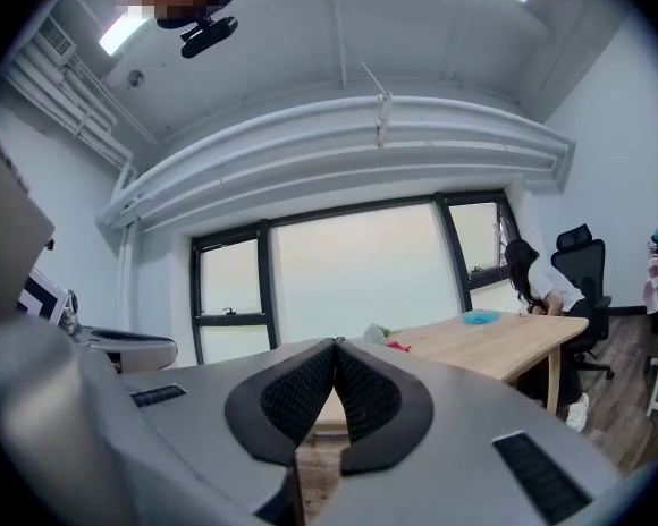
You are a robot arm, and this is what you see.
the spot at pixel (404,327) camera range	4.2 feet
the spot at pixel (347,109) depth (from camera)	2.4 feet
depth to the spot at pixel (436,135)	2.9 feet
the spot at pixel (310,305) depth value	4.7 feet
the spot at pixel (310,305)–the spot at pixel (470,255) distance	5.2 feet
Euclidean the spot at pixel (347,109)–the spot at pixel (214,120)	5.2 feet
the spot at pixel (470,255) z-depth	4.5 feet
